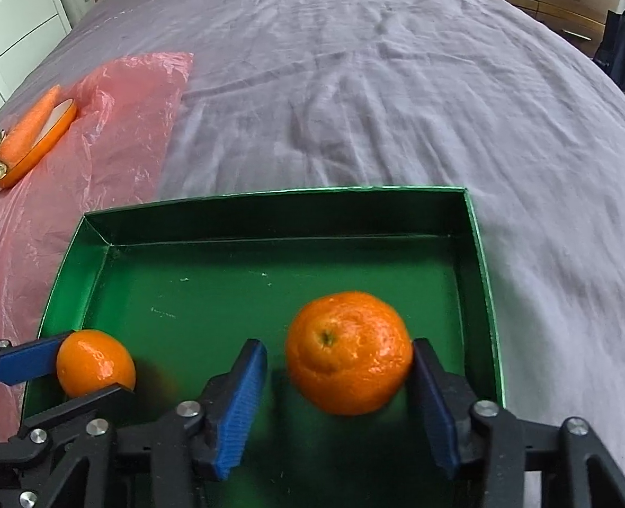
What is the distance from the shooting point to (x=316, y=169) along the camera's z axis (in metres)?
0.19

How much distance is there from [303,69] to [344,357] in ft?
0.86

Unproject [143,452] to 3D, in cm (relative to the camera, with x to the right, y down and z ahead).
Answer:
(-4.5, 5.1, 6.5)

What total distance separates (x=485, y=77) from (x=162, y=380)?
0.32 metres

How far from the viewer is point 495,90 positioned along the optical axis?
0.700ft

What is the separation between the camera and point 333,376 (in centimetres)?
9.4

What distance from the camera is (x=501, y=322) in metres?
0.12

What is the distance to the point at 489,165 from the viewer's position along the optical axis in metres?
0.17

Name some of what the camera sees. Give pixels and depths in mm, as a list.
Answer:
- purple bed [399,64]: 248 mm
- green tray [474,246]: 117 mm

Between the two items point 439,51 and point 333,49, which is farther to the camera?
point 333,49

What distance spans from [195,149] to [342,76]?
135mm

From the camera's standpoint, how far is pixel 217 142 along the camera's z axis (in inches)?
8.75

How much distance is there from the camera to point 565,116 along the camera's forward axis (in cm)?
18.5

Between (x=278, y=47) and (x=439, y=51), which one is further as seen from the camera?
(x=278, y=47)

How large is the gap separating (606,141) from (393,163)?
18.3cm

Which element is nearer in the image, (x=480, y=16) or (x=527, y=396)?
(x=527, y=396)

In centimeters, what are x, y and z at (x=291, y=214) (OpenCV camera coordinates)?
(-1.0, -1.9, 15.5)

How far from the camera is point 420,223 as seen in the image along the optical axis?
0.489ft
